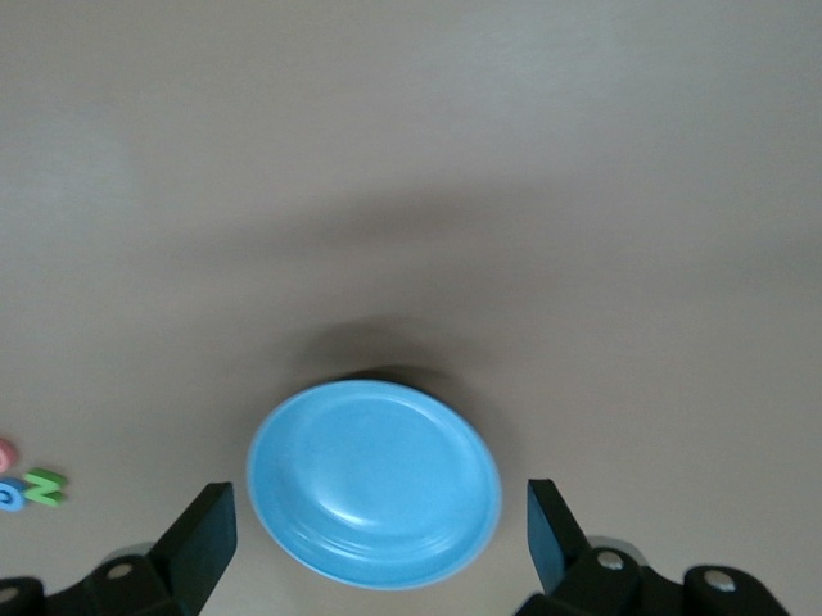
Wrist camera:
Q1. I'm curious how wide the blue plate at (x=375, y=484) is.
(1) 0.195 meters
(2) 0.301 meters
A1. 1

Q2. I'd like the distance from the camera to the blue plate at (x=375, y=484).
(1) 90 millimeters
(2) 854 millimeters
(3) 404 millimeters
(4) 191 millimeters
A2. 3

